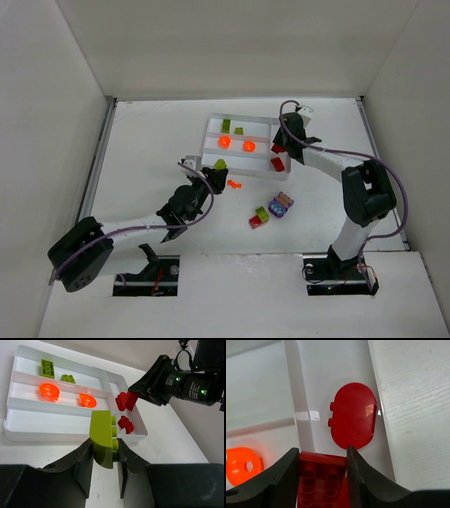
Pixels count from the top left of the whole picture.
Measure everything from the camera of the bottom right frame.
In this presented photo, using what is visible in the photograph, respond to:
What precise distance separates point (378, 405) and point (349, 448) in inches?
3.93

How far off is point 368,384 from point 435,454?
0.320 ft

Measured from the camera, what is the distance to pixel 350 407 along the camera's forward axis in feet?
0.654

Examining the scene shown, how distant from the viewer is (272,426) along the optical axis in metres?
0.249

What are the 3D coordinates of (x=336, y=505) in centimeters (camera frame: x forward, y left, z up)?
(15.2, 0.1, -5.8)

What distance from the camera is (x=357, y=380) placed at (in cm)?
23.2

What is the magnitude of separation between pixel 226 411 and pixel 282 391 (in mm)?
83

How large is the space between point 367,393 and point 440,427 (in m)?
0.083

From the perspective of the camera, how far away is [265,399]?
254mm

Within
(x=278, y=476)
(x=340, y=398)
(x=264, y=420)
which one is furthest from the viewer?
(x=264, y=420)

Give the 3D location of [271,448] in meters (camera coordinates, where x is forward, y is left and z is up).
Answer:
(0.250, 0.079, -0.029)

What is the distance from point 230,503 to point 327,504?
0.112 meters

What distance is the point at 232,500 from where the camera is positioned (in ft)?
0.197

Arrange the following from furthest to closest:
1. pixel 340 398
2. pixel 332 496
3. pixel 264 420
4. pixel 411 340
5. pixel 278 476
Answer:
1. pixel 264 420
2. pixel 411 340
3. pixel 340 398
4. pixel 332 496
5. pixel 278 476

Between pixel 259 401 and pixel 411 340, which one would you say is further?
pixel 259 401

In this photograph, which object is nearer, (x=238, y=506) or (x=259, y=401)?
(x=238, y=506)

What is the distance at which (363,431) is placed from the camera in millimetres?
196

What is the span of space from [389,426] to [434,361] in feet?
0.261

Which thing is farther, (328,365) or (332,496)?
(328,365)

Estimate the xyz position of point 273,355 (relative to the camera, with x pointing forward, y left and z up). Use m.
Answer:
(0.254, 0.078, 0.083)

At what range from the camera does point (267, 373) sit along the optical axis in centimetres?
25.5

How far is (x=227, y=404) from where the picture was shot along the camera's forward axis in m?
0.267

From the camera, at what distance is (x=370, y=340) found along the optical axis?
0.223 m
